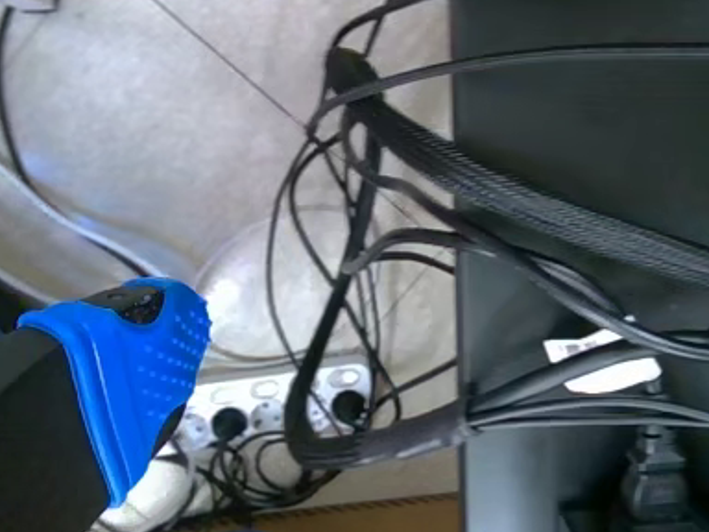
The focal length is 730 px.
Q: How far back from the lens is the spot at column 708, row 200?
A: The depth is 28 cm.
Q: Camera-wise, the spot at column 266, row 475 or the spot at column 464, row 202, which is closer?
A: The nearer one is the spot at column 464, row 202.
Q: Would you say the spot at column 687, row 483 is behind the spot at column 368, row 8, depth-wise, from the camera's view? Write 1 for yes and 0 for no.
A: 0
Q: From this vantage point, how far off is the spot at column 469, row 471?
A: About 31 cm.
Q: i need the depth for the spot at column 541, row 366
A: Somewhere near 30 cm.
